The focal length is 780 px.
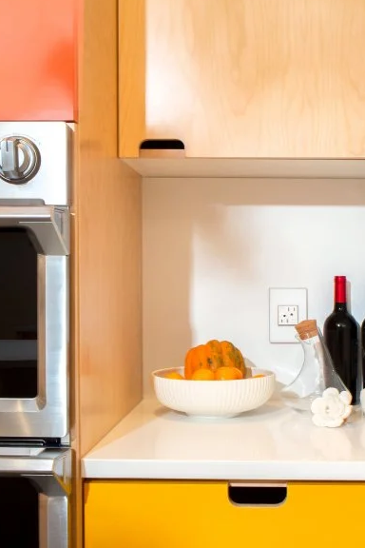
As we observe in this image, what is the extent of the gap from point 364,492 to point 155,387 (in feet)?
1.63

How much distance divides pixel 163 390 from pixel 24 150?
0.58 metres

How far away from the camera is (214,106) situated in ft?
5.02

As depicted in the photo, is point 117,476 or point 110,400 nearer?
point 117,476

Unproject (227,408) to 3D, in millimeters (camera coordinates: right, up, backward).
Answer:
(89, -260, -1526)

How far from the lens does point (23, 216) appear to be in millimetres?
1186

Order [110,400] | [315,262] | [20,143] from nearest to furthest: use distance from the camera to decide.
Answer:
1. [20,143]
2. [110,400]
3. [315,262]

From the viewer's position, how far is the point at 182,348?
1855mm

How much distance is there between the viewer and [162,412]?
5.49 ft

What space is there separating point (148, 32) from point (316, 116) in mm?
374

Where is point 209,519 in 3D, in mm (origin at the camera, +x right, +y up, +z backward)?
(44, -388, -1261)

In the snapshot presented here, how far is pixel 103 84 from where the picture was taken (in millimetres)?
1426

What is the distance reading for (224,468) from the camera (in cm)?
124

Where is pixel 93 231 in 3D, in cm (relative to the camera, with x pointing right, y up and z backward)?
(-15, 7, -137)

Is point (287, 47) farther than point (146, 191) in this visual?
No

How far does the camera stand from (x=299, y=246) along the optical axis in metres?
1.82

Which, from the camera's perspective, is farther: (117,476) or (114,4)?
(114,4)

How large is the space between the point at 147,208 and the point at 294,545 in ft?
2.90

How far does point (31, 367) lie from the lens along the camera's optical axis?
4.06 feet

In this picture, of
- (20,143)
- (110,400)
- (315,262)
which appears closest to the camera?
(20,143)

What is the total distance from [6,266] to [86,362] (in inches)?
8.0

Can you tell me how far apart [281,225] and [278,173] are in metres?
0.14

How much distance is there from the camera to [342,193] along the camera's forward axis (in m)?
1.82
